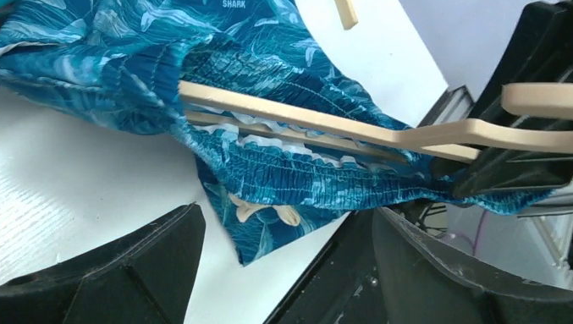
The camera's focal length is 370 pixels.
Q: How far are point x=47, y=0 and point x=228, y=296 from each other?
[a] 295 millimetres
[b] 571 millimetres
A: a
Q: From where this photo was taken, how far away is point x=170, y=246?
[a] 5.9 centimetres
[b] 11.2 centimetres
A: b
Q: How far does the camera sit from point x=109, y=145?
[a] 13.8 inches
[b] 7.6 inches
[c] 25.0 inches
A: a
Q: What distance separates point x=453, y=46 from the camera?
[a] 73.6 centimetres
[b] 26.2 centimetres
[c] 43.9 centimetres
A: a
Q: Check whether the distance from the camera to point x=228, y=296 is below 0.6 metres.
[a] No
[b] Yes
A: b
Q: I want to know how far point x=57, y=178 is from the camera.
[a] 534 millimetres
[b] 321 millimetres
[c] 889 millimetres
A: b
